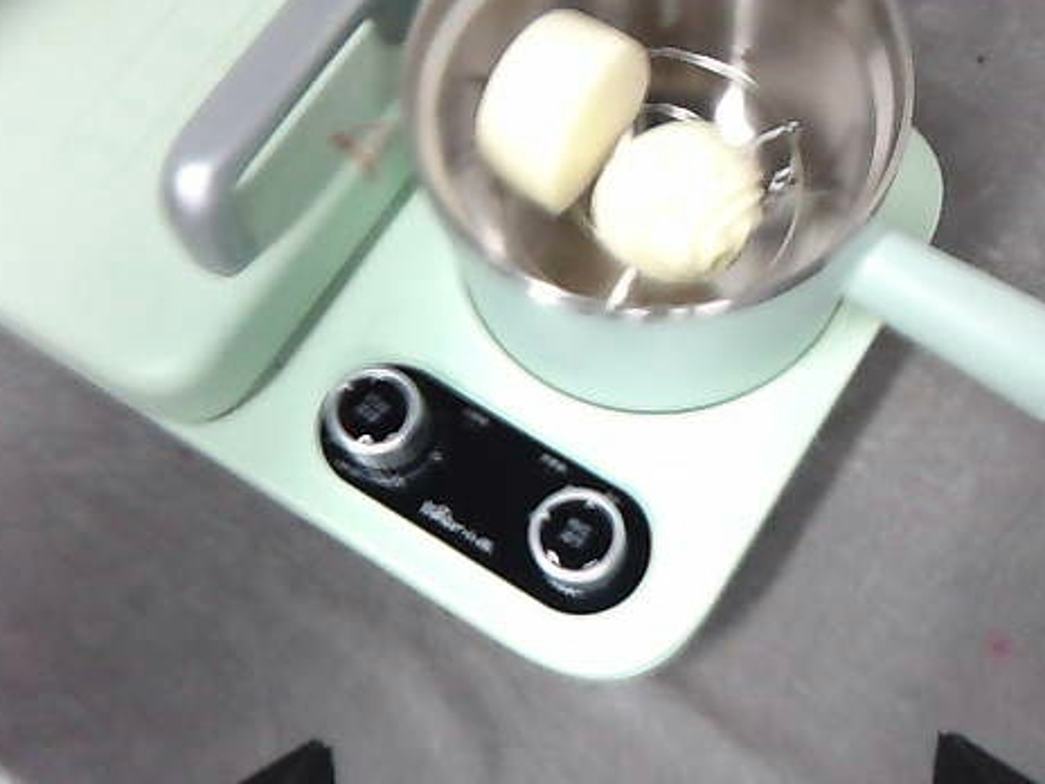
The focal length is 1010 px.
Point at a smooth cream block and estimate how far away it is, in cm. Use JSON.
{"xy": [564, 107], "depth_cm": 32.6}
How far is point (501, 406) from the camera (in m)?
0.38
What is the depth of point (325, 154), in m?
0.36
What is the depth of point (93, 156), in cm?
37.2
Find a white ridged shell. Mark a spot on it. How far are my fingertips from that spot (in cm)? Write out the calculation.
Where the fingertips would meet: at (640, 772), depth ≈ 12.3 cm
White ridged shell: at (676, 199), depth ≈ 32.5 cm
Ahead = object depth − fingertip depth = 32.5 − 12.3 = 20.2 cm
Right of the fingertips ≈ 1.3 cm
Down from the fingertips ≈ -13.5 cm
Straight-line distance = √(ahead² + right² + down²) = √(20.2² + 1.3² + (-13.5)²) = 24.3 cm
